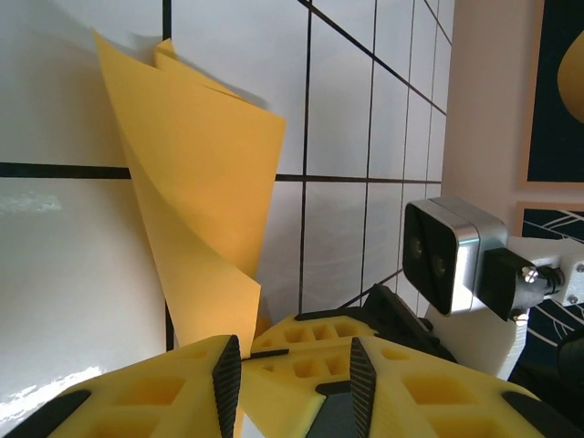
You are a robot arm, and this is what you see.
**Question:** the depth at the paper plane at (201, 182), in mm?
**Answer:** The range from the camera to the paper plane at (201, 182) is 148 millimetres.

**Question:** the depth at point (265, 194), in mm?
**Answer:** The range from the camera to point (265, 194) is 183 millimetres.

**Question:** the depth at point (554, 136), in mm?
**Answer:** The range from the camera to point (554, 136) is 515 millimetres.

